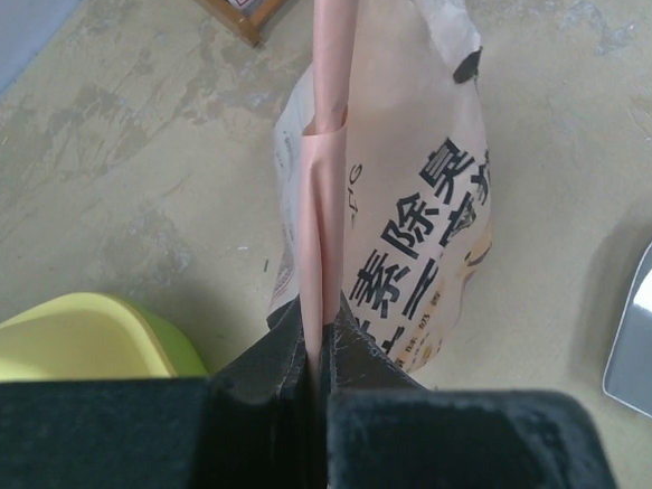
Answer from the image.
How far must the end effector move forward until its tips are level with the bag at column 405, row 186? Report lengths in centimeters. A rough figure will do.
~4 centimetres
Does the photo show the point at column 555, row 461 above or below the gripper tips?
below
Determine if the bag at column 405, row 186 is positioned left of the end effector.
no
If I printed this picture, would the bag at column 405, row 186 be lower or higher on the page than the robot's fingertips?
higher
